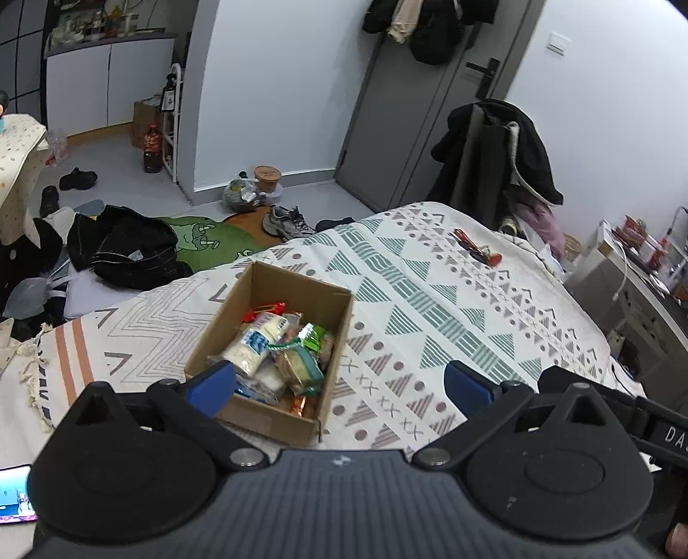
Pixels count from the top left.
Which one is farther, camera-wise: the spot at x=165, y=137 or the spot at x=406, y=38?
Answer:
spot at x=165, y=137
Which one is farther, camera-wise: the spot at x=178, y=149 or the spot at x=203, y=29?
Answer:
spot at x=178, y=149
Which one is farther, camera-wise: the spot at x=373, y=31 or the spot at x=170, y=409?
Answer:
spot at x=373, y=31
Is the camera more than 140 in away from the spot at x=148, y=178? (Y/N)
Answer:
N
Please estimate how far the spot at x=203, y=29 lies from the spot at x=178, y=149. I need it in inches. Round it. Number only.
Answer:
24
